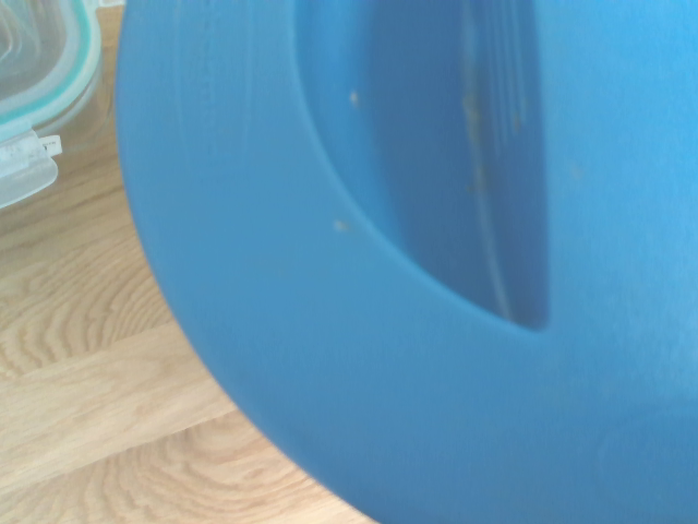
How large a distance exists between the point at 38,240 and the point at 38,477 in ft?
0.371

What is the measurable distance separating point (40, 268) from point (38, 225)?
22 mm

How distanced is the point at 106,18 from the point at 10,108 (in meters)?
0.097

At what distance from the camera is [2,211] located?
33.5 centimetres

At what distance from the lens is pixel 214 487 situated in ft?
1.006

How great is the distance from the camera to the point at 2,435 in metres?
0.313

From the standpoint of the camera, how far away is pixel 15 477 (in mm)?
309

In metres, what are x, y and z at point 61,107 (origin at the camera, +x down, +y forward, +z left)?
(-0.061, 0.276, 0.119)

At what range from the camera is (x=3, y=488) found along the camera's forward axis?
30.8 cm

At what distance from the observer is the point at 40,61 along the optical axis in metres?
0.276

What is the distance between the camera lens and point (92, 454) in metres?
0.310

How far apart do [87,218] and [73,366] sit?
0.238 feet

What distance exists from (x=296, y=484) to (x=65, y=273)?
0.152 meters

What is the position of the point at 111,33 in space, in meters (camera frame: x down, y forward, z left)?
(-0.115, 0.344, 0.123)

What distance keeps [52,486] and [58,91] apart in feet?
0.584

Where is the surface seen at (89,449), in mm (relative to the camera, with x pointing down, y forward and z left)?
(90, 311, 121)

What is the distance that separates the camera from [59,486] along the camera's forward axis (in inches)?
12.12

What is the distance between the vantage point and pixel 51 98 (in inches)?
10.77
